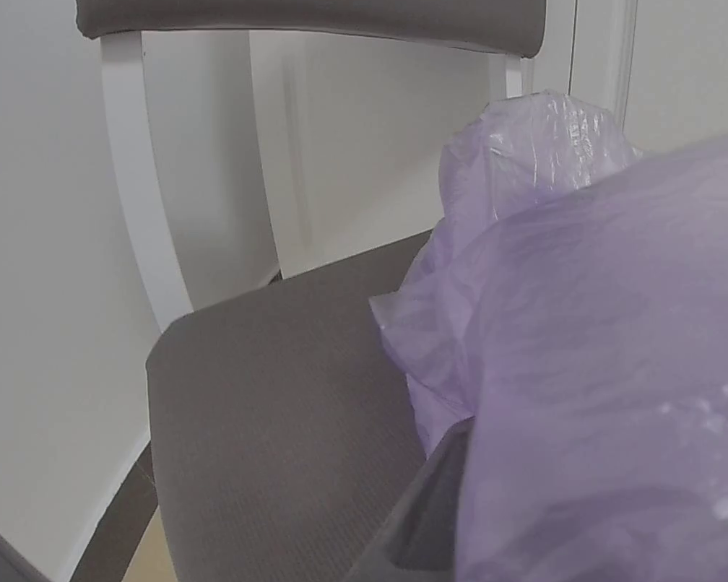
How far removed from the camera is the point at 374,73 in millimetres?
397

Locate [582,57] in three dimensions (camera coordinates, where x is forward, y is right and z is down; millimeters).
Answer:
(322, 235, -268)

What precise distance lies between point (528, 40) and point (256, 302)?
337 mm

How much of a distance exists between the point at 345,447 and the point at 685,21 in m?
0.536

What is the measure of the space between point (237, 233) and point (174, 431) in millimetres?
645

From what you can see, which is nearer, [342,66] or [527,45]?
[527,45]

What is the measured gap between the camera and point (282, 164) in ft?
1.578

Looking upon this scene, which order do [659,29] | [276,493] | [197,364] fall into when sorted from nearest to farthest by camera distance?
[276,493], [197,364], [659,29]

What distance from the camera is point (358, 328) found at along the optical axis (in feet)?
0.702

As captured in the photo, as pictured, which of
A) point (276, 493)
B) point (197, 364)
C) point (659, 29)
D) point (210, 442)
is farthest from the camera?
point (659, 29)

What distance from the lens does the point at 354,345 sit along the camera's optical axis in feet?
0.661

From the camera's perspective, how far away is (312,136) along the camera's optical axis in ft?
1.493

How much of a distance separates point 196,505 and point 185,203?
24.65 inches

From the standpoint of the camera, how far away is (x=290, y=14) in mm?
196

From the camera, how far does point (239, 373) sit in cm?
19.5

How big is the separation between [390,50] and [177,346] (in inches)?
14.44

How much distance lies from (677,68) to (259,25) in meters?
0.455

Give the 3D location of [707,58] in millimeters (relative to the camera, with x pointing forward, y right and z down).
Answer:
(265, 398, -280)

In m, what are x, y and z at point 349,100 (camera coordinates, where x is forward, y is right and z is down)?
(0.420, -0.026, -0.224)

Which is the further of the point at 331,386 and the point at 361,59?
the point at 361,59

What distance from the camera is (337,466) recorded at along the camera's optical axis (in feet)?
0.464

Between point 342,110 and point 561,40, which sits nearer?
point 561,40

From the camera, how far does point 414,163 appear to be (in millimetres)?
438
